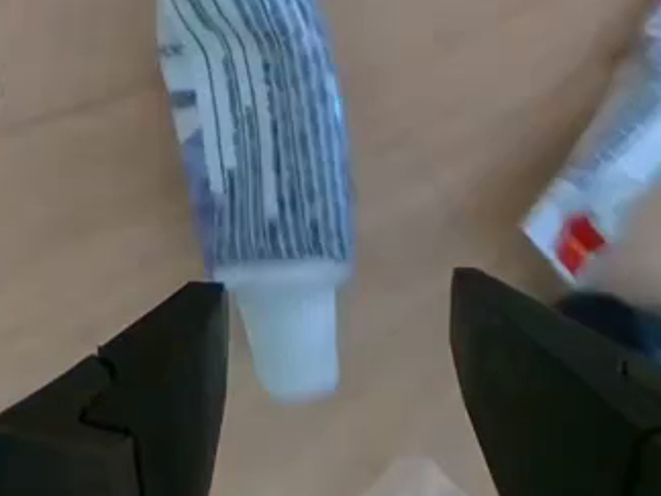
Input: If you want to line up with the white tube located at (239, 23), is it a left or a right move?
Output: I'd say left.
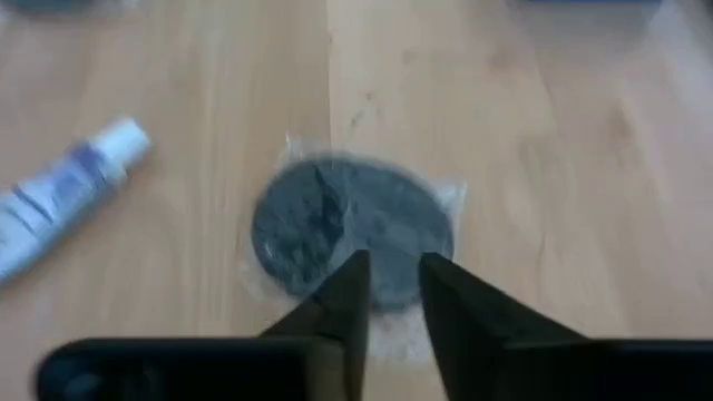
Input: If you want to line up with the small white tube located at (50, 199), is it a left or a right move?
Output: I'd say left.
